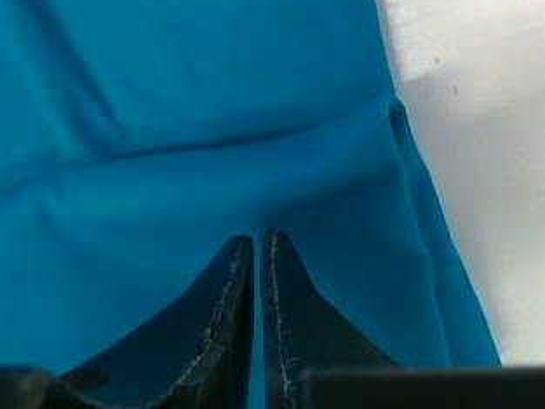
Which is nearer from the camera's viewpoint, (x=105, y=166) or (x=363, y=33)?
(x=363, y=33)

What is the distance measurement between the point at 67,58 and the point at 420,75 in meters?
0.090

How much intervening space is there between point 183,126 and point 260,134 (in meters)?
0.020

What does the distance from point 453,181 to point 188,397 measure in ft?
0.364

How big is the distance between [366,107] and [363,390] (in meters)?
0.130

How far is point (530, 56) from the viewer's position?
149 millimetres

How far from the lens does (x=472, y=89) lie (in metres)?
0.155

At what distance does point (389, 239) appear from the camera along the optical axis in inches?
6.40

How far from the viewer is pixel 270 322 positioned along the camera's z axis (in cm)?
9.6

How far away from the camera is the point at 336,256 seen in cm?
16.8

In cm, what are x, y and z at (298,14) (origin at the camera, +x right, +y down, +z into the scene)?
(0.6, -4.4, 15.8)

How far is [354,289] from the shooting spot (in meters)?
0.170

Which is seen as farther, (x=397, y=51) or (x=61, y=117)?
(x=61, y=117)

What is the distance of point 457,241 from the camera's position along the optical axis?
0.167 metres

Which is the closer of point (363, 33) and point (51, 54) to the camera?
point (363, 33)

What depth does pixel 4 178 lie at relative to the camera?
192 millimetres

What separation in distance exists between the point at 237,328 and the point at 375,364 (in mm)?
22

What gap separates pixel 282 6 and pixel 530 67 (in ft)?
0.189

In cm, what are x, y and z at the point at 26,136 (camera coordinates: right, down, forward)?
(-6.6, -1.8, 18.6)

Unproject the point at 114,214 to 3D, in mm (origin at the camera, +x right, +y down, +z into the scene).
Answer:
(-40, 3, 177)

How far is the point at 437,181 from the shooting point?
16.4 centimetres
